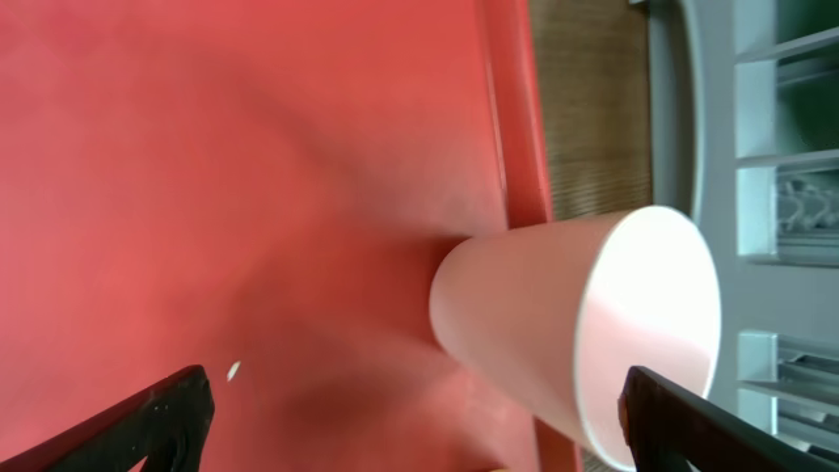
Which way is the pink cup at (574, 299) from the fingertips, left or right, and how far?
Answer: 1.6 inches to the right
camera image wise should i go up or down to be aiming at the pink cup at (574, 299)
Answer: Up
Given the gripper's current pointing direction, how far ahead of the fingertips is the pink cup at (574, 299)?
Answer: 0.8 inches
